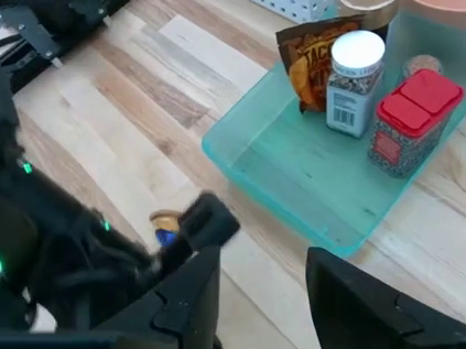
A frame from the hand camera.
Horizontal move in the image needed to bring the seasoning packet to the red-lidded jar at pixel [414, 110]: right.
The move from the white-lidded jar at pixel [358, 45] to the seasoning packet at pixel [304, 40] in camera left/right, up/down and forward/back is 44 millimeters left, 13 millimeters up and 19 millimeters forward.
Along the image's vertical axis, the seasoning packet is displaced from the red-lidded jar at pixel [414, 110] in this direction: up.
